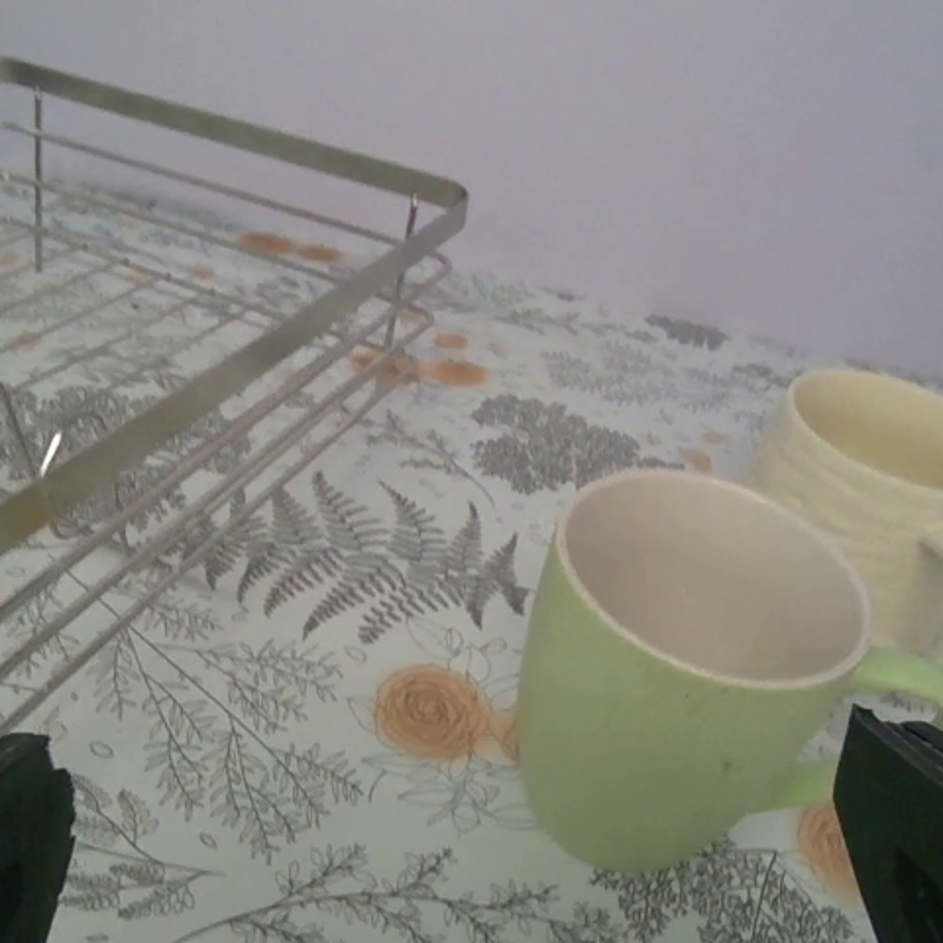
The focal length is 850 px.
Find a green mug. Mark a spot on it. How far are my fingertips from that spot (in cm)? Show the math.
Where the fingertips would meet: at (470, 779), depth ≈ 9.5 cm
Green mug: at (688, 678), depth ≈ 18.6 cm
Ahead = object depth − fingertip depth = 18.6 − 9.5 = 9.1 cm
Right of the fingertips ≈ 5.0 cm
Down from the fingertips ≈ 1.0 cm
Distance = √(ahead² + right² + down²) = √(9.1² + 5.0² + 1.0²) = 10.4 cm
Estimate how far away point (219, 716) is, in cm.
27.8
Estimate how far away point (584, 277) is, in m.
0.59
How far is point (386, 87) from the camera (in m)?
0.55
